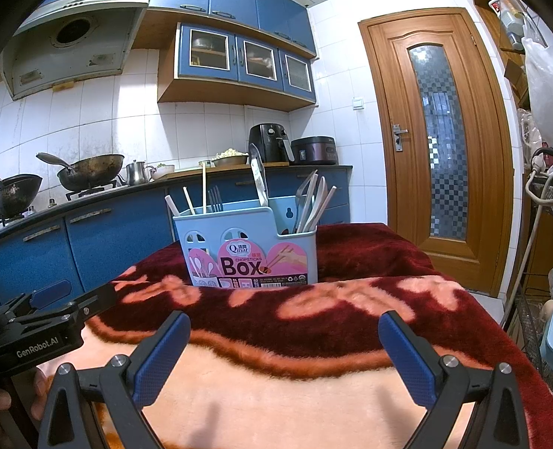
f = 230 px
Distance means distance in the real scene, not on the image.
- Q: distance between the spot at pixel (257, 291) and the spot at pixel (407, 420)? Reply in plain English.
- The real-world distance between the spot at pixel (257, 291) and the spot at pixel (407, 420) is approximately 22.3 centimetres.
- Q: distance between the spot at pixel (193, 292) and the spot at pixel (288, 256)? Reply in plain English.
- The real-world distance between the spot at pixel (193, 292) and the spot at pixel (288, 256) is approximately 13.8 centimetres.
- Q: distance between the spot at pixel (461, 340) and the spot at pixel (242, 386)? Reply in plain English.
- The real-world distance between the spot at pixel (461, 340) and the spot at pixel (242, 386) is approximately 18.0 centimetres.
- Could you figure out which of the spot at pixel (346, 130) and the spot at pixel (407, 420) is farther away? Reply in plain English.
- Out of the spot at pixel (346, 130) and the spot at pixel (407, 420), the one further from the camera is the spot at pixel (346, 130).
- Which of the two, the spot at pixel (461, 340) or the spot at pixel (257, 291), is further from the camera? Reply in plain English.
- Between the spot at pixel (461, 340) and the spot at pixel (257, 291), the one lying at greater depth is the spot at pixel (257, 291).
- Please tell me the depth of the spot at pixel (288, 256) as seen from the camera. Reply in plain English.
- In this image, the depth of the spot at pixel (288, 256) is roughly 27.7 centimetres.
